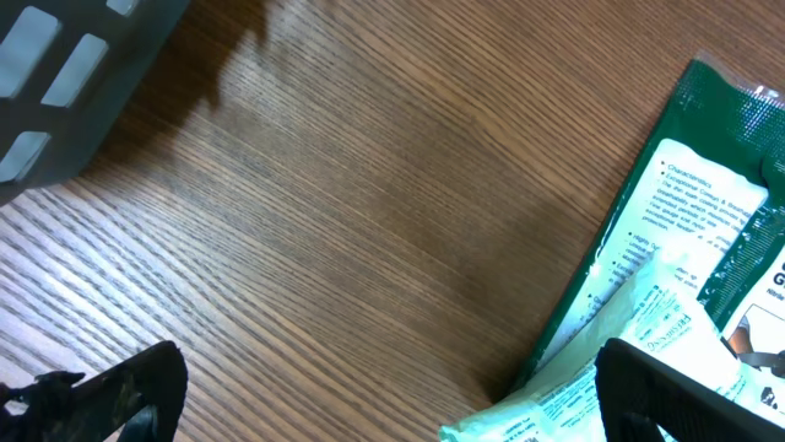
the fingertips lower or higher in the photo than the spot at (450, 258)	lower
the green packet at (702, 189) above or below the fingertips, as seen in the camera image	above
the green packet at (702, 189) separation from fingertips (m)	0.172
